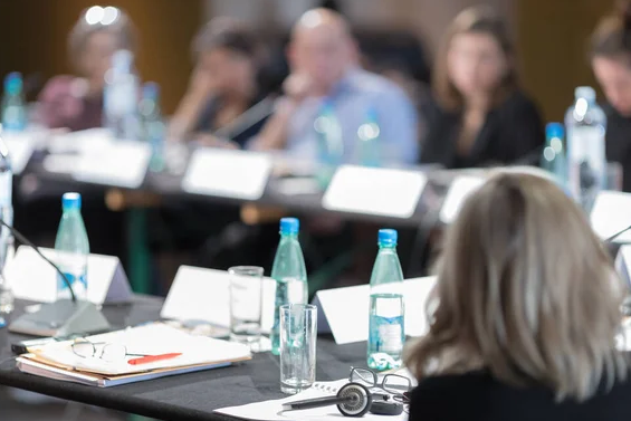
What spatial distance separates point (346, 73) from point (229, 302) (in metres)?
4.82

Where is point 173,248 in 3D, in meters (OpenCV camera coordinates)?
(-0.62, 0.17, 9.46)

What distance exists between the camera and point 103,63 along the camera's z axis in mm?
10261

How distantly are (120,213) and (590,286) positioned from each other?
7.02m

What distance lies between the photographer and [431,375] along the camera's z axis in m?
2.62

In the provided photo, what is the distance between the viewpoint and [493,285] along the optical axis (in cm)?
252

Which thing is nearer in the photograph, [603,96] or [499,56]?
[499,56]

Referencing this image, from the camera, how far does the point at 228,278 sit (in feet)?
13.6

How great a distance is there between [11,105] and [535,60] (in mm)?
3623

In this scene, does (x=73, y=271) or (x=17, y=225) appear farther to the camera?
(x=17, y=225)

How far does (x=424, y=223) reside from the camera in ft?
21.3

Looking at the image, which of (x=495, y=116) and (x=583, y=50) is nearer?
(x=495, y=116)

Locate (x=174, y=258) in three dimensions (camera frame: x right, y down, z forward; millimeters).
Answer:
(-626, 213, 9548)

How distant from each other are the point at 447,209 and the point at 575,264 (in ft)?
12.0

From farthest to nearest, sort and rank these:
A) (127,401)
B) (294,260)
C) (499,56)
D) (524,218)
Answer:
1. (499,56)
2. (294,260)
3. (127,401)
4. (524,218)

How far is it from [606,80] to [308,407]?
12.5 ft

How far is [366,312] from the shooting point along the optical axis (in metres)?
4.02

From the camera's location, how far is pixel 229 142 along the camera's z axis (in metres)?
9.12

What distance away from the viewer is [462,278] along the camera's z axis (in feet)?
8.43

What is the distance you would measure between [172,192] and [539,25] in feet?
17.0

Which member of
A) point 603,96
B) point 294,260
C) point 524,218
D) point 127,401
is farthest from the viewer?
point 603,96

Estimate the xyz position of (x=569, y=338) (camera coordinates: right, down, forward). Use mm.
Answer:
(299, 152, 2538)

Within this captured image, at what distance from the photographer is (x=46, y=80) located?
16410mm
